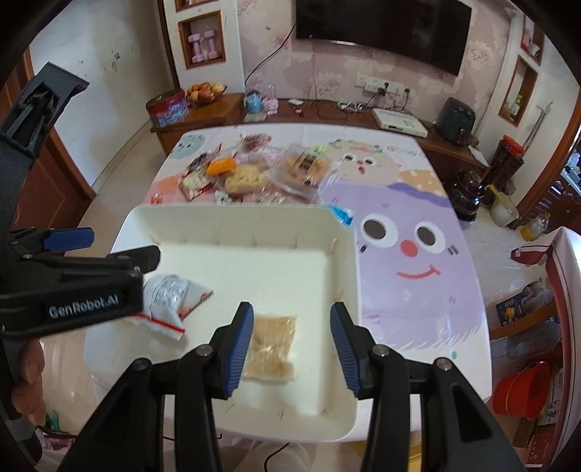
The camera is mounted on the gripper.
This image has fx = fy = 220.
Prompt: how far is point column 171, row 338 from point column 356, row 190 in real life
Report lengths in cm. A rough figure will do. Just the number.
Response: 39

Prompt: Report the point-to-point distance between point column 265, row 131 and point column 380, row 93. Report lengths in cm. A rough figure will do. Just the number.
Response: 115

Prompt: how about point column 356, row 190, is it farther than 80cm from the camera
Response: no

